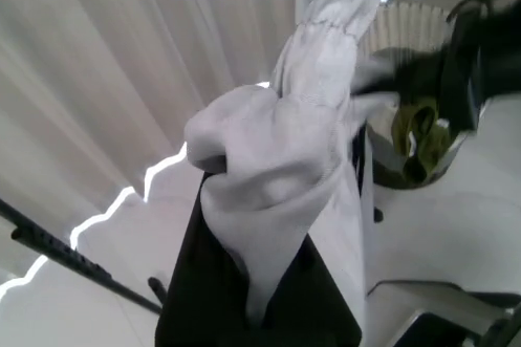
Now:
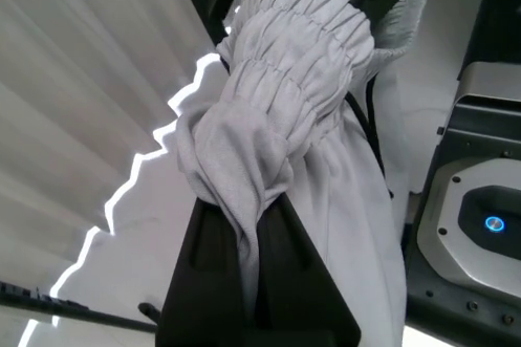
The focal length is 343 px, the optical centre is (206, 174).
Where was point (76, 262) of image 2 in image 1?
[103, 213]
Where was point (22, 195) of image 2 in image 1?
[79, 138]
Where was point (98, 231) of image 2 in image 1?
[132, 192]
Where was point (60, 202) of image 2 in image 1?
[109, 156]
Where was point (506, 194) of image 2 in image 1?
out of view
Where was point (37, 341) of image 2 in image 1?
[46, 270]
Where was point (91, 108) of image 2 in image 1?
[169, 78]
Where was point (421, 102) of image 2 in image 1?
[501, 192]
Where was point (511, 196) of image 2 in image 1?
out of view
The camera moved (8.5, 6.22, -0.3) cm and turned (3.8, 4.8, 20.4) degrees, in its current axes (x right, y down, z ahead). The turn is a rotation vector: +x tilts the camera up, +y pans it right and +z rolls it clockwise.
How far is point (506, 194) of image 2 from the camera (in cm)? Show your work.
In image 1: out of view, so can't triangulate
Depth ~ 33.1 cm
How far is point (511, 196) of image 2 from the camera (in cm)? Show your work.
In image 1: out of view, so can't triangulate
Depth ~ 33.0 cm
